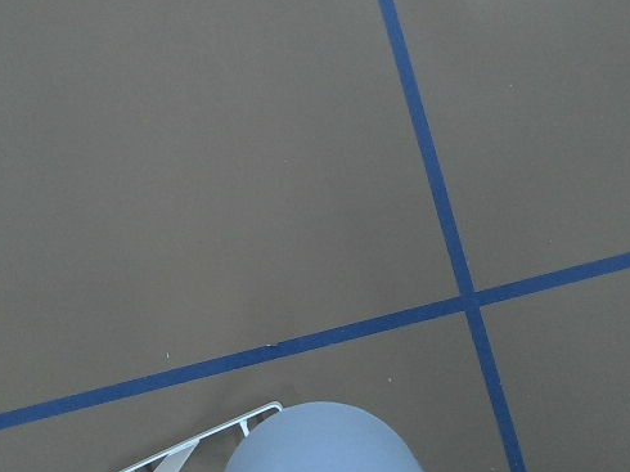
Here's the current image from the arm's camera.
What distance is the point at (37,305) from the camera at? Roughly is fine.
About 15 inches

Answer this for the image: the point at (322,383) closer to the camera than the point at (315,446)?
Nope

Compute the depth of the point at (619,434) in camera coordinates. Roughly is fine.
About 15 inches

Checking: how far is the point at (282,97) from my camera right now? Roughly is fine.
About 16 inches

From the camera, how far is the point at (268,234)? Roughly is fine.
About 16 inches

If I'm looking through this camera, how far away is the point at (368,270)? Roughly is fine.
About 16 inches

